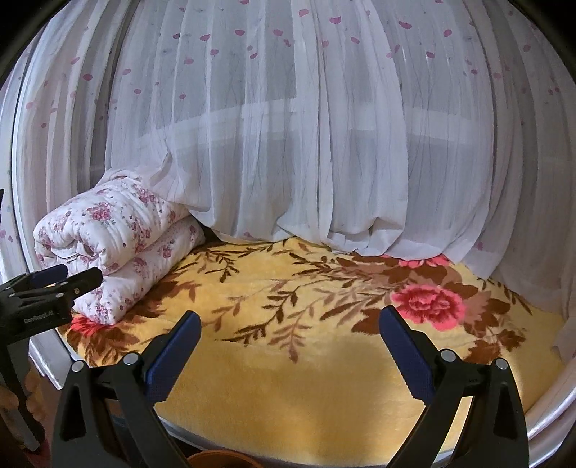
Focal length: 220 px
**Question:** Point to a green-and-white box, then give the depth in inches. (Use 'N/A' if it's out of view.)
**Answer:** N/A

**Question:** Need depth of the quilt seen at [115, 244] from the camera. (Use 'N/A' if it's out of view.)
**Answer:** 15.5 inches.

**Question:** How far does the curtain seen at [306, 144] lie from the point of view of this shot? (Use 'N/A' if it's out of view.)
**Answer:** 23.4 inches.

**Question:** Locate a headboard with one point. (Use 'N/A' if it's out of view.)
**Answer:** N/A

